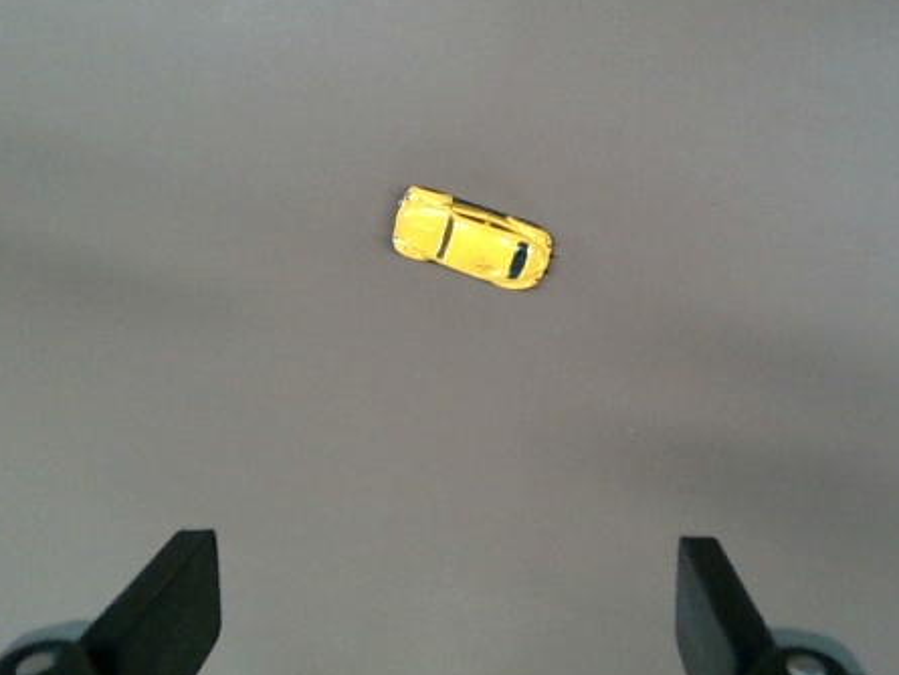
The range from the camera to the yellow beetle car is 0.508 metres.
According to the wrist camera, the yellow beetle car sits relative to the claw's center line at 0.035 metres up.
